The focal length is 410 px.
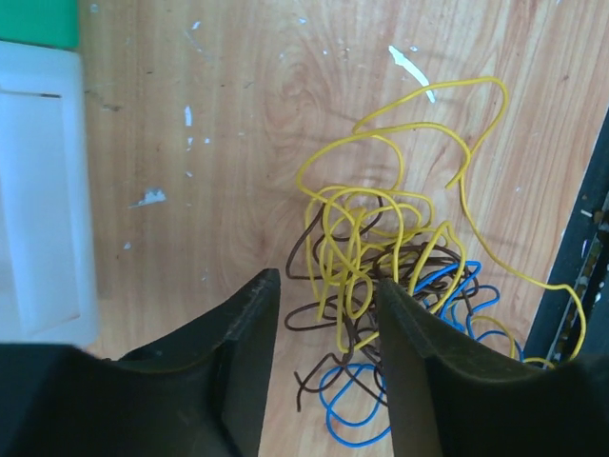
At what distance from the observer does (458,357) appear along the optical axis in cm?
7.5

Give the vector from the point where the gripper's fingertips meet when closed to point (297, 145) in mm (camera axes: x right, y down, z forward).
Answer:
(-12, -60, 50)

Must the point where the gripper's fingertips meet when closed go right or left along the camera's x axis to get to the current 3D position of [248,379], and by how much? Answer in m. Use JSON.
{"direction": "left", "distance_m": 0.022}

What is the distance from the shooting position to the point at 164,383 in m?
0.051

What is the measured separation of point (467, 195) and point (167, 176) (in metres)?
0.153

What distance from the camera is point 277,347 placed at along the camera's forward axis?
23.3cm

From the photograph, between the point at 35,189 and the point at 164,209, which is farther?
the point at 164,209

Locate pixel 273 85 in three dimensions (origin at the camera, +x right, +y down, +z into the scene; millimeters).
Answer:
(-14, -65, 189)

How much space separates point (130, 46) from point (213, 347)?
0.151 meters

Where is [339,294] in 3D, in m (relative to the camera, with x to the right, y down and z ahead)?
(0.019, 0.035, 0.216)

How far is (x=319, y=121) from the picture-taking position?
0.642 ft

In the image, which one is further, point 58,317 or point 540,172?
point 540,172

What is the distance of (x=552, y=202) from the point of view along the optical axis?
0.727ft

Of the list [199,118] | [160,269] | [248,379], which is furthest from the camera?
[160,269]

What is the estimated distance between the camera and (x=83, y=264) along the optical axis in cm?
17.5

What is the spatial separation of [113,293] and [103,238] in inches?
1.18

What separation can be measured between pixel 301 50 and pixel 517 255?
163mm

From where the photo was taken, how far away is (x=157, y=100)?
7.34 inches

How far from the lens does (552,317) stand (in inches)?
10.09

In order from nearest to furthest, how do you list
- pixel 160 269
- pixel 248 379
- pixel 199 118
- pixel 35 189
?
pixel 248 379 → pixel 35 189 → pixel 199 118 → pixel 160 269

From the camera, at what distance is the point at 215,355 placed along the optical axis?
0.252 ft

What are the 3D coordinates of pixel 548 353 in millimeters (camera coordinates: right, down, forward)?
(166, 85, 267)

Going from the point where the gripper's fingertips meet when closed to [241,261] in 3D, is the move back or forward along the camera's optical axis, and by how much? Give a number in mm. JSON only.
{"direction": "forward", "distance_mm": 66}

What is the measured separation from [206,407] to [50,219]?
0.416 ft

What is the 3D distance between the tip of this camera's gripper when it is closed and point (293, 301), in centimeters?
8.0

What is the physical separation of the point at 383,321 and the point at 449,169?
11.1 centimetres

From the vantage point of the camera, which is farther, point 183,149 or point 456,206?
point 456,206
